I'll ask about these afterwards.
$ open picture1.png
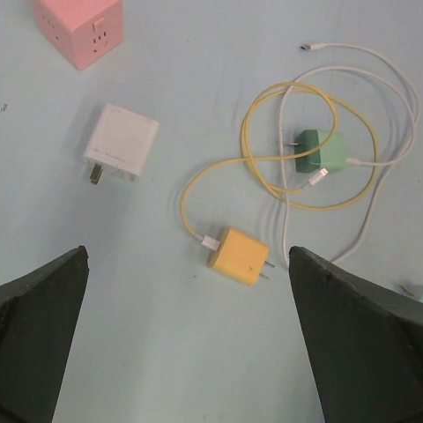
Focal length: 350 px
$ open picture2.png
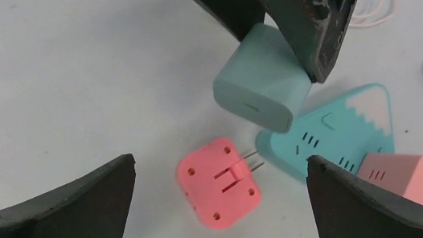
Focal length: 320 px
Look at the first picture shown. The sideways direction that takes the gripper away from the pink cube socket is right.
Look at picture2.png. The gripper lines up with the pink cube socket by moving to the right.
